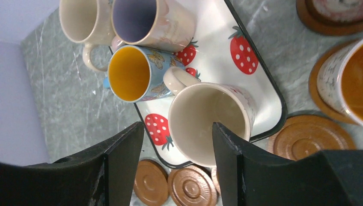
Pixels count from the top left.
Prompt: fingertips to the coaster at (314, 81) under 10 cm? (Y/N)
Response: N

